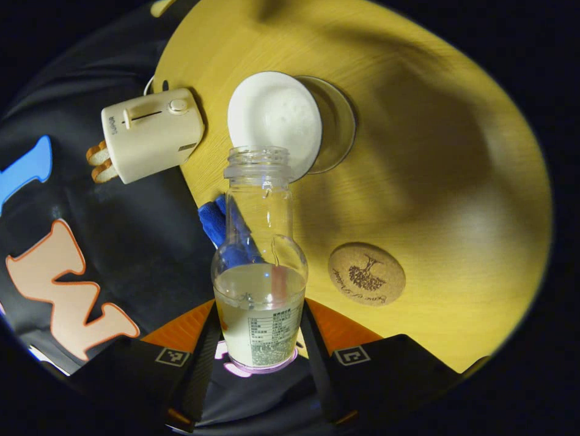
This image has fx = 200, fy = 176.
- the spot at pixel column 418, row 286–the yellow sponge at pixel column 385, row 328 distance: no yellow sponge in view
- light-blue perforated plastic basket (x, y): not in frame
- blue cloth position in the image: column 214, row 222
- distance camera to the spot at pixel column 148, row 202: 37.1 cm
